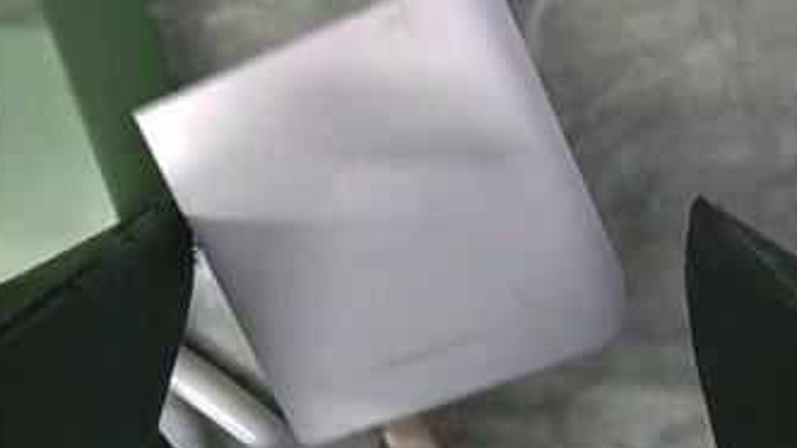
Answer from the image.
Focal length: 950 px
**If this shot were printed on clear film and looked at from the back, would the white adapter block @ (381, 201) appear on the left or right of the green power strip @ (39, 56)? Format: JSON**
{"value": "left"}

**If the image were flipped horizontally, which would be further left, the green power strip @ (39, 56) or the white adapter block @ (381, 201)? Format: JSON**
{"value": "the white adapter block"}

